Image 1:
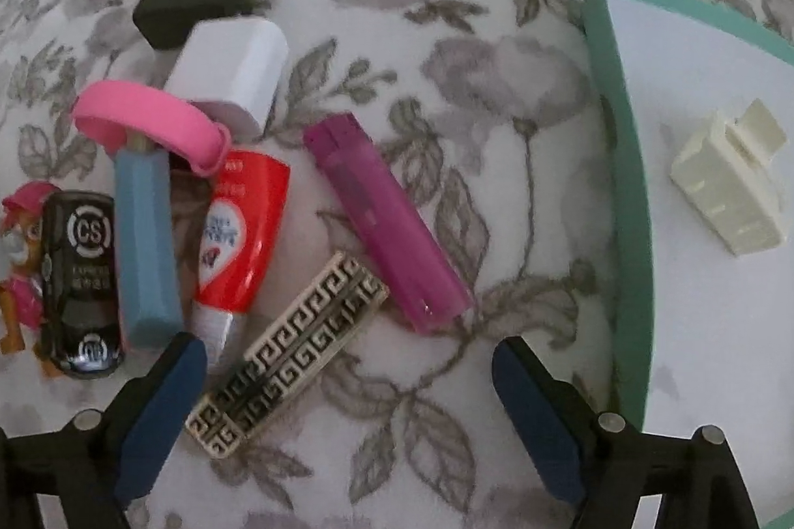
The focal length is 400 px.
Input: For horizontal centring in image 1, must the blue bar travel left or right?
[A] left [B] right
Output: B
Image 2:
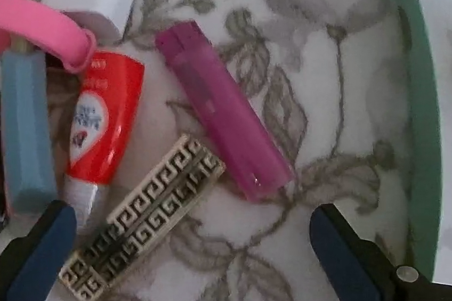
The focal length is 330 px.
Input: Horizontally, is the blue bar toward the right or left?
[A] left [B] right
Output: A
